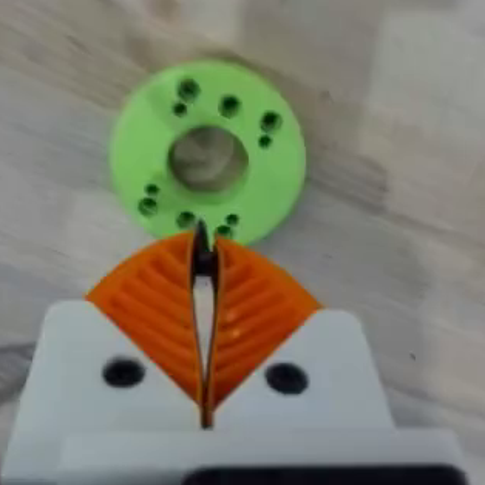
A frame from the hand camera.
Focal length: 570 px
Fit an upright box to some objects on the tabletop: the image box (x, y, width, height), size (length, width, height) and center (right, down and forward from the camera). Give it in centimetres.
1. green plastic ring: [110, 60, 196, 184], [8.7, 8.1, 1.8], [-1.6, -4.3, 26.3] cm

